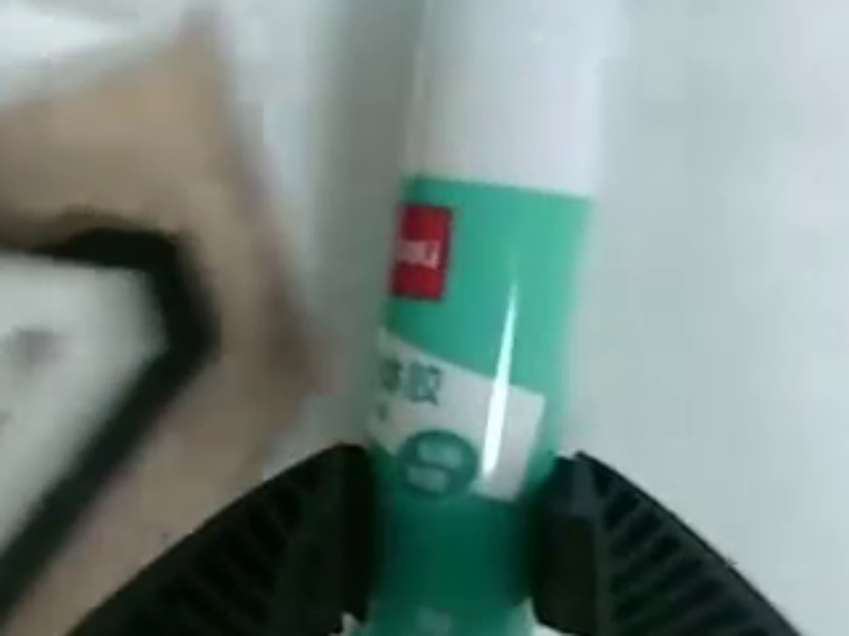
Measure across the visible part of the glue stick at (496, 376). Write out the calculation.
True span ≈ 2.1 cm
Edge pixels: (378, 360), (563, 386)
Apparent span = sqrt((563 - 378)^2 + (386 - 360)^2) = 187 px
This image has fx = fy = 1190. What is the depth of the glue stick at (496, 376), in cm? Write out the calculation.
Distance = focal length * true span / apparent span = 1190 * 2.1 / 187 = 13.4 cm
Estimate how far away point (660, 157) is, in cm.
14.5
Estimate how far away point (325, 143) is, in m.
0.149
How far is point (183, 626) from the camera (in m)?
0.104
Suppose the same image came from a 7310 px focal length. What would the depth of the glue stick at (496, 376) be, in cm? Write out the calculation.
Distance = focal length * true span / apparent span = 7310 * 2.1 / 187 = 82.1 cm
